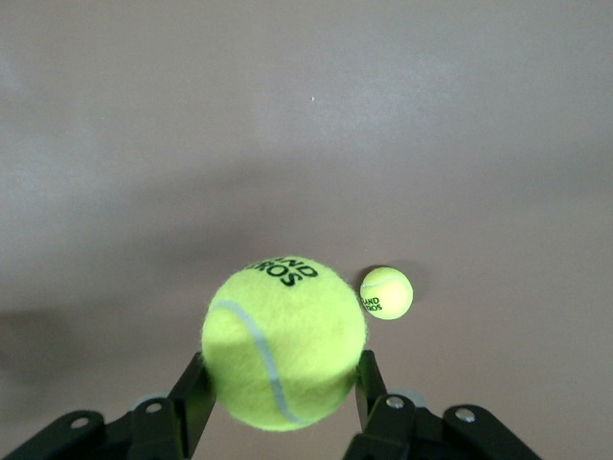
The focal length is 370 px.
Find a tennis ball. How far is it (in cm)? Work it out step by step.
Position in the image: (284, 343)
Endpoints: (254, 265), (316, 421)
Size in the image = sqrt((316 - 254)^2 + (421 - 265)^2) = 168 px
Actual size ≈ 6.4 cm
Depth = focal length * actual size / size in the image = 370 * 6.4 / 168 = 14.1 cm
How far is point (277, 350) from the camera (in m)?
0.128
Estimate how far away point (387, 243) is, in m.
0.503
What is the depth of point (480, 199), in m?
0.489
